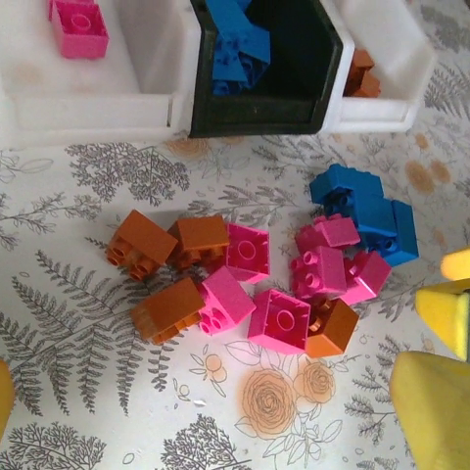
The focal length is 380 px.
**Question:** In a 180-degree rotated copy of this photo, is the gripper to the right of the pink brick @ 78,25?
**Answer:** no

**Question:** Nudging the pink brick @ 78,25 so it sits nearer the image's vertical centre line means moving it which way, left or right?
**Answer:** right

